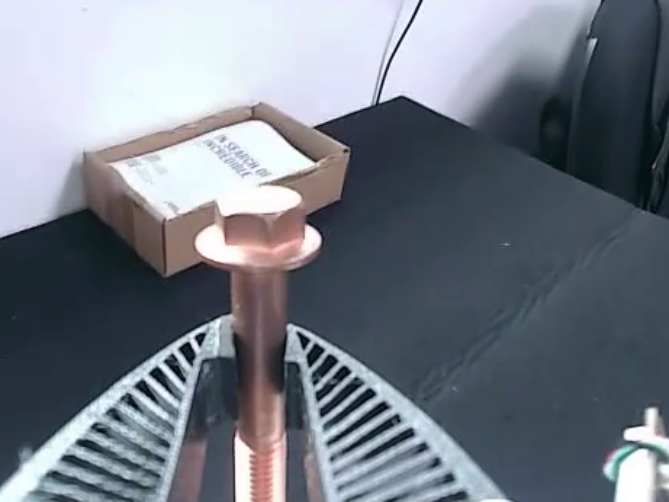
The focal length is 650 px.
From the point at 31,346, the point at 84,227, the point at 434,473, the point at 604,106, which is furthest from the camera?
the point at 604,106

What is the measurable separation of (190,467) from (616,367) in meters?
0.427

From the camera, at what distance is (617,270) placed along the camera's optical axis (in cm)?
56.3

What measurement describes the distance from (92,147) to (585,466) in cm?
40.3

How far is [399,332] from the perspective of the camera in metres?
0.457

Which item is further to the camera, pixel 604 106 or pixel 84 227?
pixel 604 106

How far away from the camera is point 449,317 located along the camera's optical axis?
0.480m

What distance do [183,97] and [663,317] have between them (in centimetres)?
42.1

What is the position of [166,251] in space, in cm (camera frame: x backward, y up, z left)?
(-44.7, 0.0, 11.6)

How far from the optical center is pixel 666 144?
2.936ft

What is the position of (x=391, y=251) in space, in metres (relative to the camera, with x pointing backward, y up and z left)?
(-0.532, -0.001, -0.046)

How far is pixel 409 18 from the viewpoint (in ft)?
2.353

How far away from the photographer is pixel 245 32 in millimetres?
553

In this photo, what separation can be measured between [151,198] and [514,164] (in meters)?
0.393

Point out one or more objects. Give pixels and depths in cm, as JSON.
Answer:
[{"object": "copper bolt", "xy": [259, 274], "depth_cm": 11.5}]

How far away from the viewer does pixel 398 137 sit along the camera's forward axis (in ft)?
2.305

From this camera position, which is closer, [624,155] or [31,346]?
[31,346]

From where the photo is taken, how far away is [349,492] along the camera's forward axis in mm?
88
